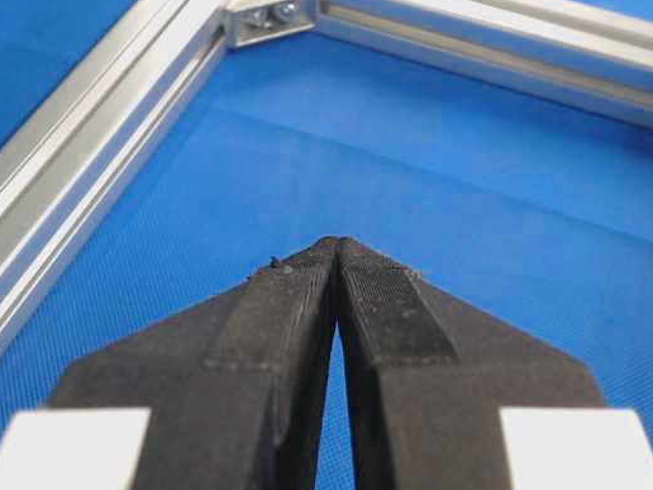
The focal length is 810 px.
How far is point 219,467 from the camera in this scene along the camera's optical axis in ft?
0.207

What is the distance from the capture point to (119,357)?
0.259 feet

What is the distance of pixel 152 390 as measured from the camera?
72 millimetres

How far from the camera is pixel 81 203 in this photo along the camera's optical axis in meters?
0.267

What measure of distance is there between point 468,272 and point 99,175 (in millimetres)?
130

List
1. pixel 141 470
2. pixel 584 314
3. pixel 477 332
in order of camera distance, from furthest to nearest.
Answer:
pixel 584 314 > pixel 477 332 > pixel 141 470

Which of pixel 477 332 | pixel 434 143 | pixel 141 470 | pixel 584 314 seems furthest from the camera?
pixel 434 143

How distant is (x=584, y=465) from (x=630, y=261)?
0.764 ft

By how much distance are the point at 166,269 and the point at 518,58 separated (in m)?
0.168

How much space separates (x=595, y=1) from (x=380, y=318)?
32.8 centimetres

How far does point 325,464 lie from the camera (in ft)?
0.757

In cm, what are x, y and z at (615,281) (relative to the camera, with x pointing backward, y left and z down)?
(-27.4, -9.9, 1.3)

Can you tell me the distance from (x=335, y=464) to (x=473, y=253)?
0.090 meters

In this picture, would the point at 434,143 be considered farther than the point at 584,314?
Yes

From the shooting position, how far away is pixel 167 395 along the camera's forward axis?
0.235 feet

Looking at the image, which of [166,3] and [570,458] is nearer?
[570,458]

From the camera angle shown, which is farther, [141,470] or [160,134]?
[160,134]

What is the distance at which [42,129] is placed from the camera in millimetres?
272

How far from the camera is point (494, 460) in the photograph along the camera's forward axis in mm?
64

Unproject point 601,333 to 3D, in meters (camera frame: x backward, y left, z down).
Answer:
(-0.263, -0.090, 0.029)

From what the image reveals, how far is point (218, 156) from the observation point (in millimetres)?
300

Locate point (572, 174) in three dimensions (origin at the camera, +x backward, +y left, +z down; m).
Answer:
(-0.304, -0.093, -0.027)
